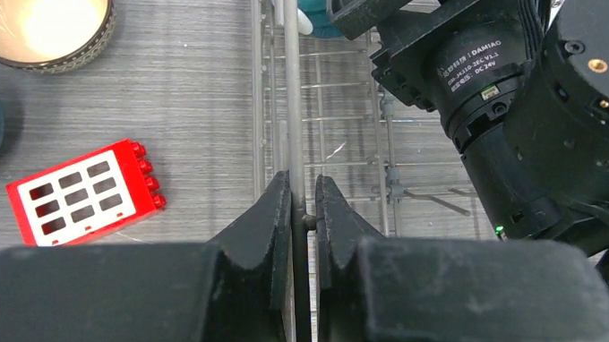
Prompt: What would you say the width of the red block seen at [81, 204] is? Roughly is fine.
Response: To fit around the red block seen at [81, 204], the fingers should spread 6 centimeters.

